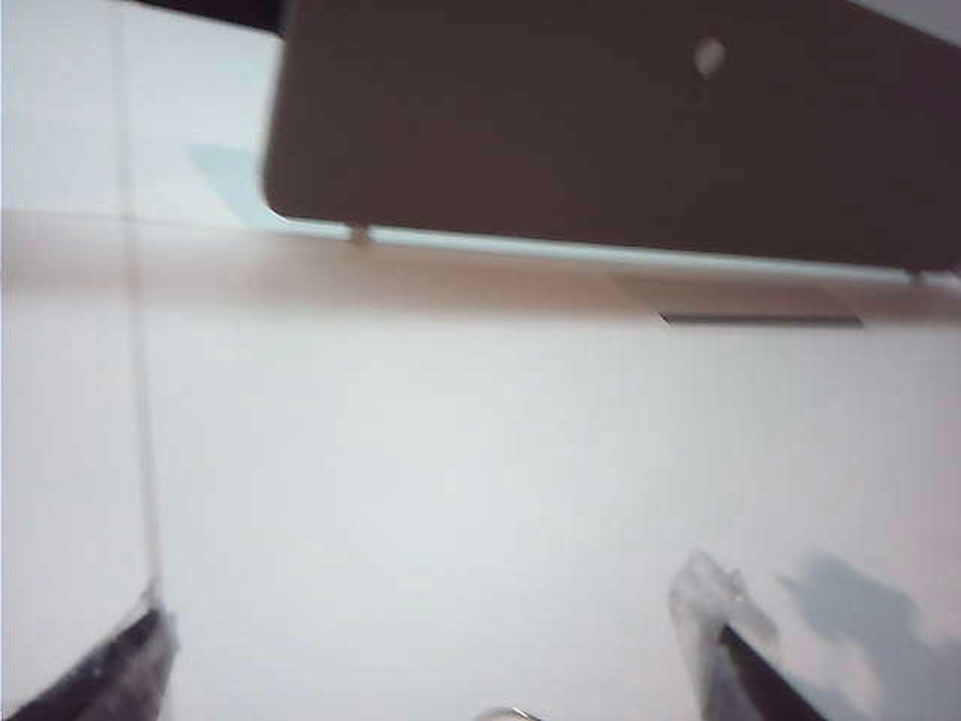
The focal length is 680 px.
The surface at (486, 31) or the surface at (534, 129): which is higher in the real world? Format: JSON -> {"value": "surface at (486, 31)"}
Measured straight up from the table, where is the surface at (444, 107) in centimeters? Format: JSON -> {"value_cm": 14.9}
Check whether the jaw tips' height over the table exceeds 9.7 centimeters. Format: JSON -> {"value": true}
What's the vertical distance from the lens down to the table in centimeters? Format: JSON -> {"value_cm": 31.7}
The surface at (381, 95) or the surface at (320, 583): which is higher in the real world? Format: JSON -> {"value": "surface at (381, 95)"}
